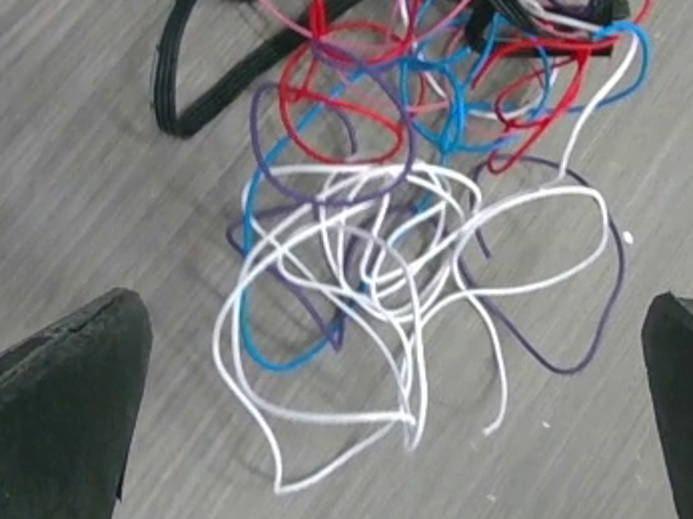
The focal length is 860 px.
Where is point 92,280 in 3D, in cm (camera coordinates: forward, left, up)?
(26.9, 7.6, -0.6)

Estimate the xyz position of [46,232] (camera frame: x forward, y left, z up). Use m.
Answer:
(0.263, 0.088, 0.008)

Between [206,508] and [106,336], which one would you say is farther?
[206,508]

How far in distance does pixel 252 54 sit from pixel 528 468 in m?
0.19

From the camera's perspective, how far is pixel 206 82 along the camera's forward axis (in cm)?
27.4

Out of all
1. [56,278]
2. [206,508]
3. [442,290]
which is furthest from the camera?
[442,290]

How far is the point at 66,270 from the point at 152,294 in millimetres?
26

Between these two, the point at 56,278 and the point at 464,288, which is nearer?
the point at 56,278

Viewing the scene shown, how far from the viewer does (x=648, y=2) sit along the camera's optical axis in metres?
0.32

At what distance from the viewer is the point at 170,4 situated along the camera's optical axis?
0.27 meters

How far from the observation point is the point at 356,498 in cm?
31.0

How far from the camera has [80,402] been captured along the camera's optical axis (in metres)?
0.12

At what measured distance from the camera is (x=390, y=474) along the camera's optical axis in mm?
313

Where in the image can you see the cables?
(418, 180)

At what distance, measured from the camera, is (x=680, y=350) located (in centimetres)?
12.7

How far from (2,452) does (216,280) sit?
7.29 inches

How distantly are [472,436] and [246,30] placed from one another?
167 mm

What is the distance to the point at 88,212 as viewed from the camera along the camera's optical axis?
267mm
